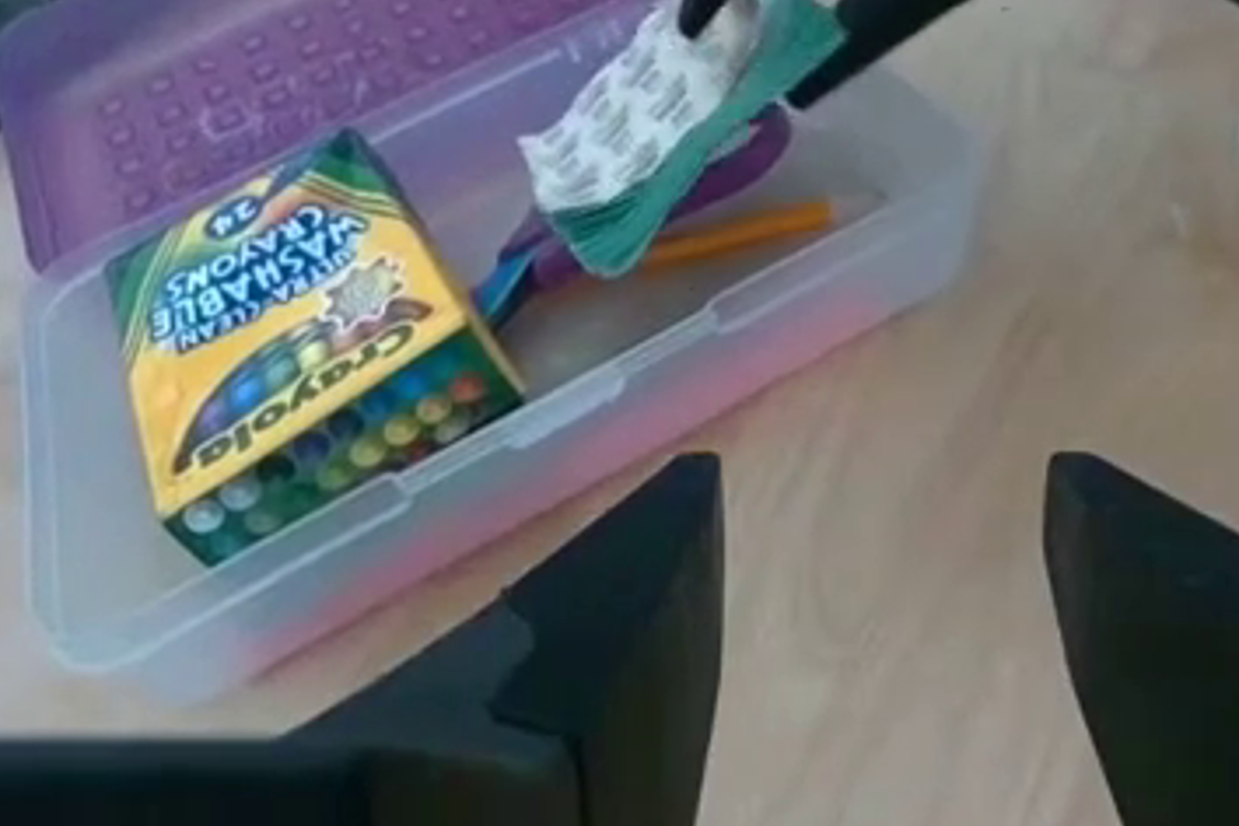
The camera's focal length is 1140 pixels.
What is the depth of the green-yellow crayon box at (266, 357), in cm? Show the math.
Physical size ~ 7.2 cm
Endpoints: (137, 429), (440, 261)
Size in pixels = sqrt((440 - 137)**2 + (429 - 261)**2) = 346 px
Depth = focal length * physical size / size in pixels = 1140 * 7.2 / 346 = 23.7 cm
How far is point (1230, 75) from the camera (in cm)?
31.1
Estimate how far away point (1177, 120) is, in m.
0.302
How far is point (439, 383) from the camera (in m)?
0.235
